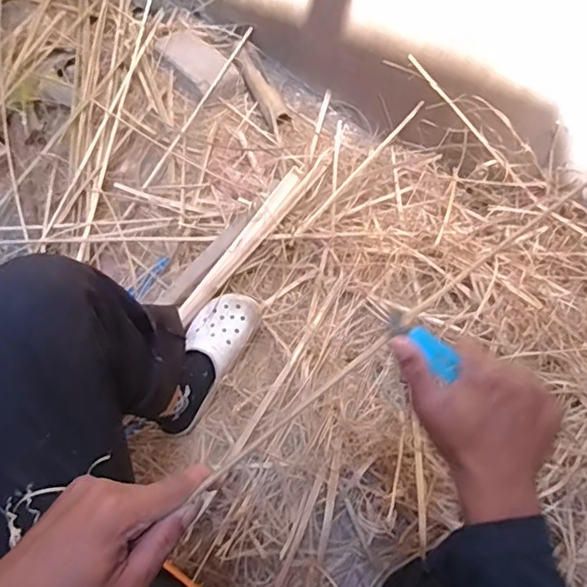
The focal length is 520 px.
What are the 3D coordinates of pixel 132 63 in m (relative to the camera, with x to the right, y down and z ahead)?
(-0.369, -0.526, 1.185)

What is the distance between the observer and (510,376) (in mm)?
346

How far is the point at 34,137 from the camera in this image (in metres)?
1.127

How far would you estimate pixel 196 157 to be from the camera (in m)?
1.126

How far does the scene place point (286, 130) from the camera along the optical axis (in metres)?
1.154

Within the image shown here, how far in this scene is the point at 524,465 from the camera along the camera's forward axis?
1.157 feet

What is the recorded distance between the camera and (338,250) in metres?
0.954

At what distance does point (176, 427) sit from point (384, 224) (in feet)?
1.693

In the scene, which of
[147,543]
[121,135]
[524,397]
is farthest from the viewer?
[121,135]

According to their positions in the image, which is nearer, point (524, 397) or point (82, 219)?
point (524, 397)

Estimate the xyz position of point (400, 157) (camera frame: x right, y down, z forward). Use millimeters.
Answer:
(214, -273, 1037)

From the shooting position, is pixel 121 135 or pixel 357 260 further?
pixel 121 135

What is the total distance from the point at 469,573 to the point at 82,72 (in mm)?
1236

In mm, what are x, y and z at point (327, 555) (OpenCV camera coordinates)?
(52, 395, 779)

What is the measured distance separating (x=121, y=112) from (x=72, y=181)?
0.212m

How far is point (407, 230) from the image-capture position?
946mm

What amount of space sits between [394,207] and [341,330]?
255 mm

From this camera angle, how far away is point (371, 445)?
770 millimetres

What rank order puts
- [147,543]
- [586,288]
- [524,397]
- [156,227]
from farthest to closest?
[156,227] → [586,288] → [524,397] → [147,543]

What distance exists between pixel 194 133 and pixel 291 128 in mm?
215

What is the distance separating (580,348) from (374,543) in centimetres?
44.7

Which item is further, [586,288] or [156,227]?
[156,227]

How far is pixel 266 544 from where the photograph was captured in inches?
29.98
